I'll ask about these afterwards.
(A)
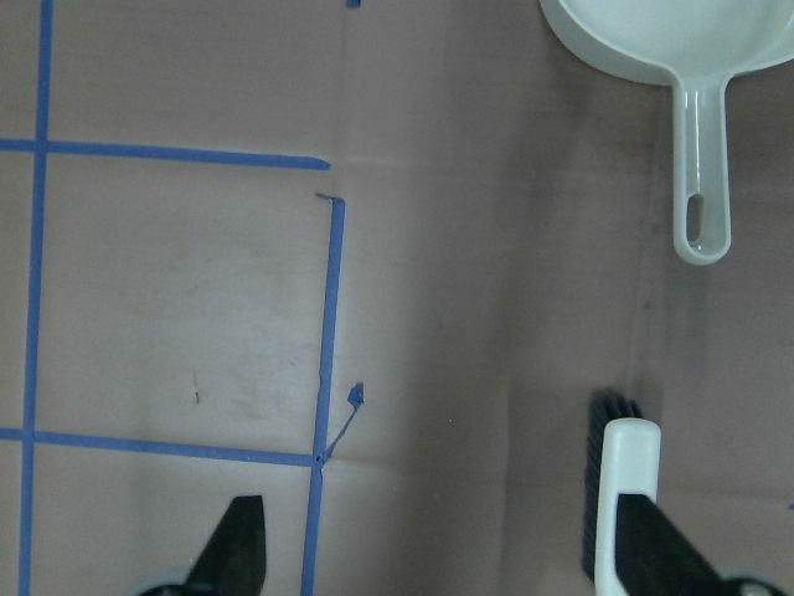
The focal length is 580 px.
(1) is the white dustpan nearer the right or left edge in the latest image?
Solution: Right
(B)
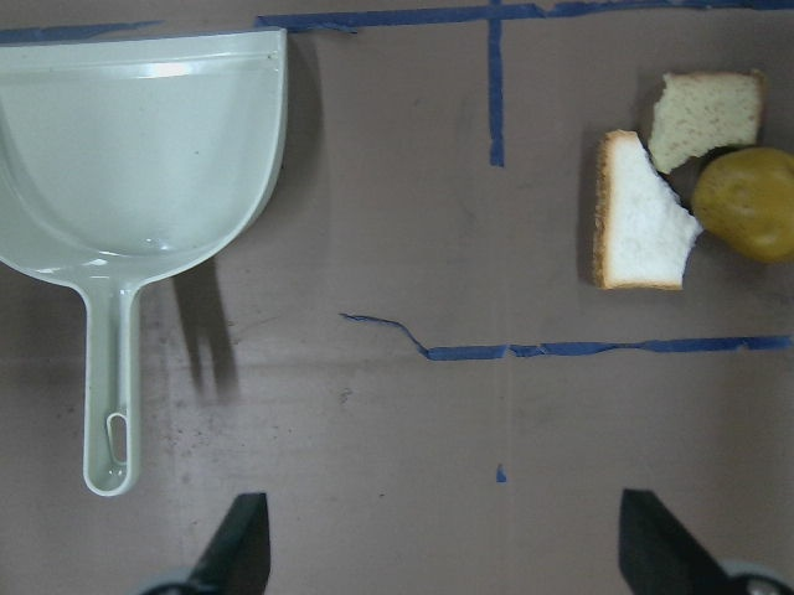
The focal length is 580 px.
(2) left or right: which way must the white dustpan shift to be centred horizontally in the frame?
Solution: Right
